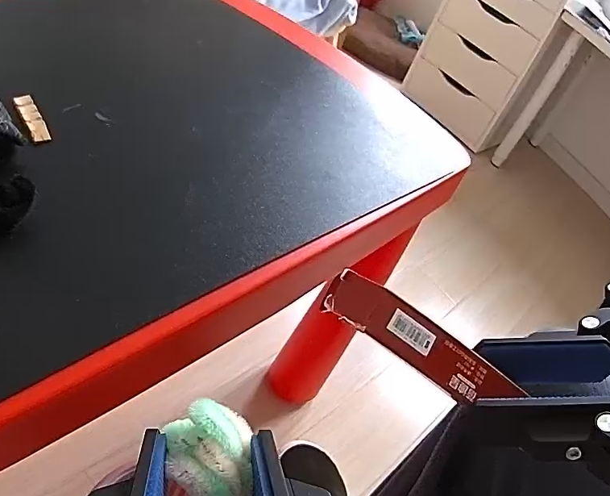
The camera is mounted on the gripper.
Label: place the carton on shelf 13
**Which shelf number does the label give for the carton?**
The label says shelf 13.

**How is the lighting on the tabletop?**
Bright light reflects off the tabletop near its far right corner, while the rest looks darker.

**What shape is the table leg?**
A round cylinder

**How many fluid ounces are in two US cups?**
Two US cups hold 16 US fluid ounces.

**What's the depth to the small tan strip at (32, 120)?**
11 in

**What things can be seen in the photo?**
Table, red box, fuzzy pale green item, drawer unit, gripper jaws, small tan strip

